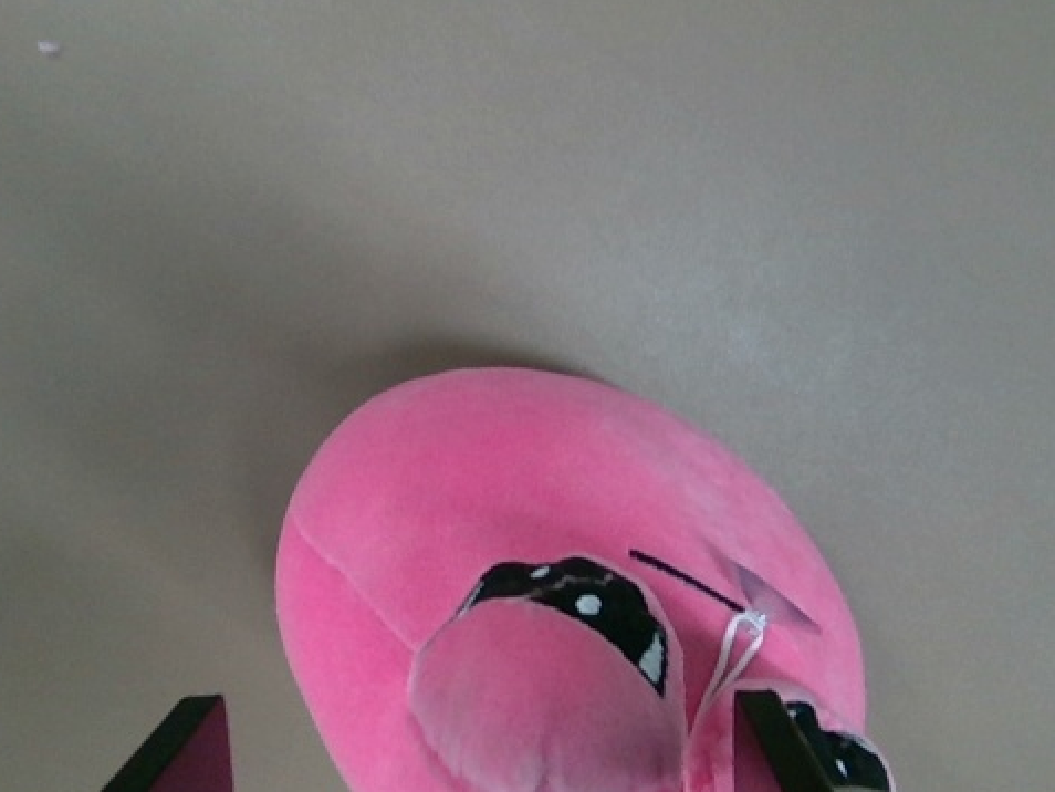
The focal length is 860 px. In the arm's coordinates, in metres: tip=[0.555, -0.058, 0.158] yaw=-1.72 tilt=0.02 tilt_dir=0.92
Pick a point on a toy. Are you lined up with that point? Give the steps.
Toy: pixel (556, 527)
Spot straight below the gripper: (496, 621)
Offset right in the image ≈ 0.016 m
Offset up in the image ≈ 0.010 m
Image right, in the arm's axes = (cos(yaw), sin(yaw)) = (cos(-1.72), sin(-1.72)) = (-0.149, -0.989)
Image up, in the arm's axes = (-sin(yaw), cos(yaw)) = (0.989, -0.149)
Move = offset right × image right + offset up × image up = 0.016 × (-0.149, -0.989) + 0.010 × (0.989, -0.149) = (0.008, -0.017) m
Goal = tip + move = (0.555, -0.058) + (0.008, -0.017) = (0.563, -0.075) m
Distance to move = √(0.008² + (-0.017)²) = 0.019 m
Lined up (within 0.02 m)? 0.019 < 0.02, so yes
